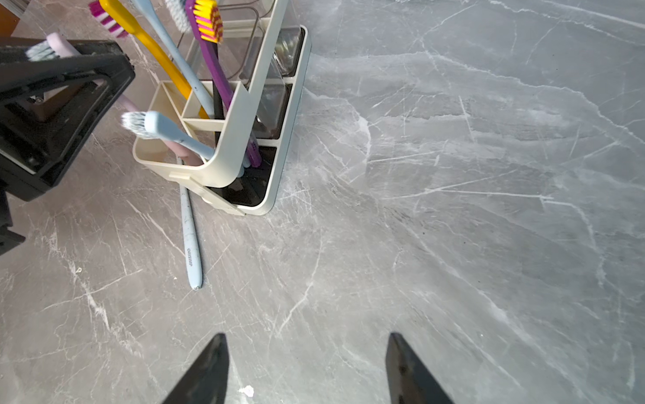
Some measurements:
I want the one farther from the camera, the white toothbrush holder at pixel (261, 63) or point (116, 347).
point (116, 347)
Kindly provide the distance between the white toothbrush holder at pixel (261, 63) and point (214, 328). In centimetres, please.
23.4 centimetres
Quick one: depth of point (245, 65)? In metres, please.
0.242 metres
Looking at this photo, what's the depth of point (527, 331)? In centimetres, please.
23.5 centimetres
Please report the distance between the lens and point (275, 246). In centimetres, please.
29.4 centimetres
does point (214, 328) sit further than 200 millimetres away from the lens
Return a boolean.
true
